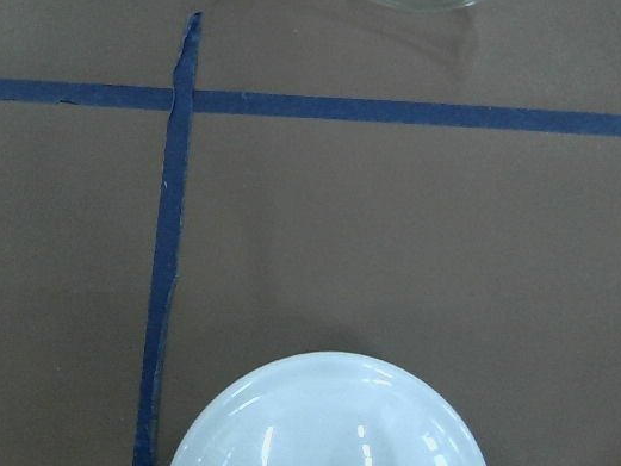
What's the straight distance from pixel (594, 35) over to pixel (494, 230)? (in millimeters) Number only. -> 99
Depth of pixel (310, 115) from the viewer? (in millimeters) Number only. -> 228
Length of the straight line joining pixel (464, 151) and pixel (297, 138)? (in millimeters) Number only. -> 67
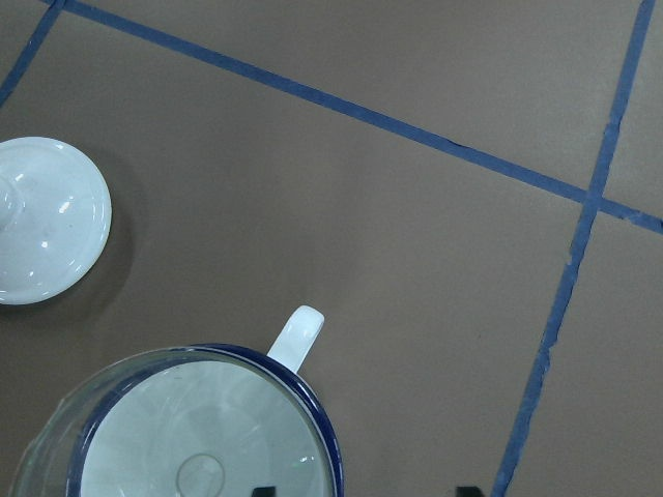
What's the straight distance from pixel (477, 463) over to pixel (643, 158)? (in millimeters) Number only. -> 227
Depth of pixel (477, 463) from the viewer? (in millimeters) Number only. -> 282
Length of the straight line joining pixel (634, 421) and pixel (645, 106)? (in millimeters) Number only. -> 209
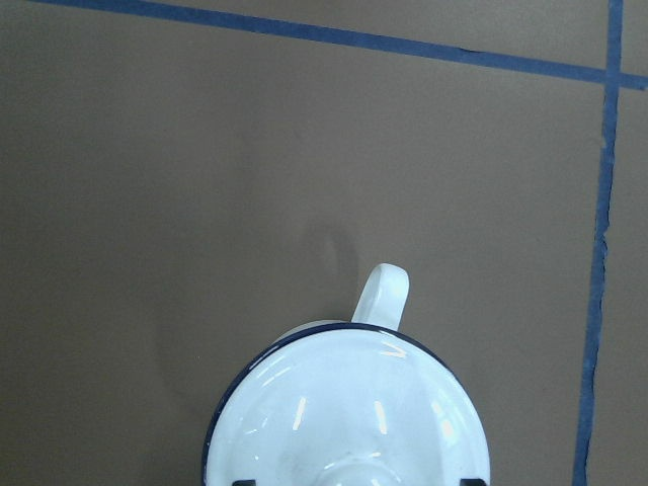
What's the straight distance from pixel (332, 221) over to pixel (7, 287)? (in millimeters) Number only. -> 192
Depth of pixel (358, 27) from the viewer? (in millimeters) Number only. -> 295
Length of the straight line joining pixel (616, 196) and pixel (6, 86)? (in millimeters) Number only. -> 379
